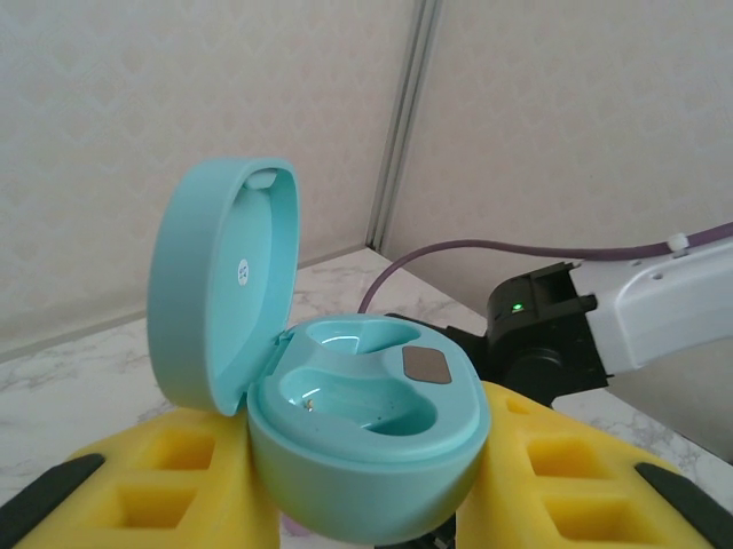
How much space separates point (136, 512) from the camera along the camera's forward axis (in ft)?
0.204

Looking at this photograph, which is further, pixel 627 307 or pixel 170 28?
pixel 170 28

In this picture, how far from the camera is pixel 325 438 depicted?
0.067 meters

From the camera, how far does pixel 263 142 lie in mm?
682

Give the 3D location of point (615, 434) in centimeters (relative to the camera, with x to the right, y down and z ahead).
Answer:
(34.6, 22.0, 61.1)

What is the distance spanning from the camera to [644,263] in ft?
0.850

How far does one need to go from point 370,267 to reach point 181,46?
1.650 feet

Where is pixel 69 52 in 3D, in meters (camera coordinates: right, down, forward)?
(-0.297, -0.224, 0.449)

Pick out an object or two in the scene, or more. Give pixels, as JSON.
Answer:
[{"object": "open teal charging case", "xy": [378, 400]}, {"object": "lid", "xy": [223, 286]}]

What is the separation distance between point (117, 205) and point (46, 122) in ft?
0.405

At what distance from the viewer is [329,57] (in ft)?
2.275

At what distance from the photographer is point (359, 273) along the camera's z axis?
860 millimetres

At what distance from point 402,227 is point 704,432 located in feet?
2.064

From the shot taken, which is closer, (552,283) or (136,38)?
(552,283)

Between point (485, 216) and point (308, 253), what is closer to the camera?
point (485, 216)

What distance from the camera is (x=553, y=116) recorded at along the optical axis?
2.315 feet

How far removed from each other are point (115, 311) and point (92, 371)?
4.96 inches

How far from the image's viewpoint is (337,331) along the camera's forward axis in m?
0.103
